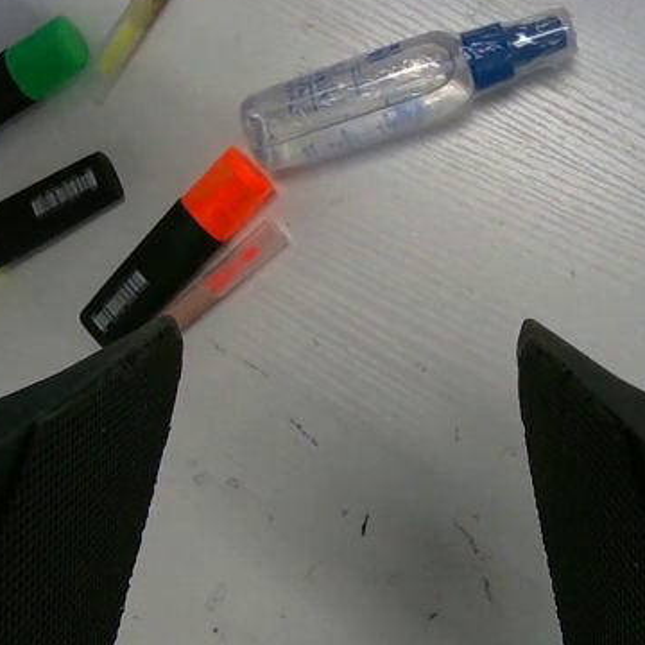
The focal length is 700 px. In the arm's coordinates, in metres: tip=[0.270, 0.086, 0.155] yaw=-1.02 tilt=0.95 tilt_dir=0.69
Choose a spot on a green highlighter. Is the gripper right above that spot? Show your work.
Green highlighter: at (51, 56)
Spot straight below the gripper: (431, 313)
Offset right in the image ≈ -0.169 m
Offset up in the image ≈ 0.113 m
Image right, in the arm's axes = (cos(yaw), sin(yaw)) = (cos(-1.02), sin(-1.02)) = (0.523, -0.852)
Image up, in the arm's axes = (-sin(yaw), cos(yaw)) = (0.852, 0.523)
Move = offset right * image right + offset up * image up = -0.169 * (0.523, -0.852) + 0.113 * (0.852, 0.523) = (0.008, 0.203) m
Goal = tip + move = (0.270, 0.086) + (0.008, 0.203) = (0.278, 0.289) m
Length of the move = sqrt(0.008^2 + 0.203^2) = 0.203 m
Lined up (within 0.02 m)? 0.203 >= 0.02, so no
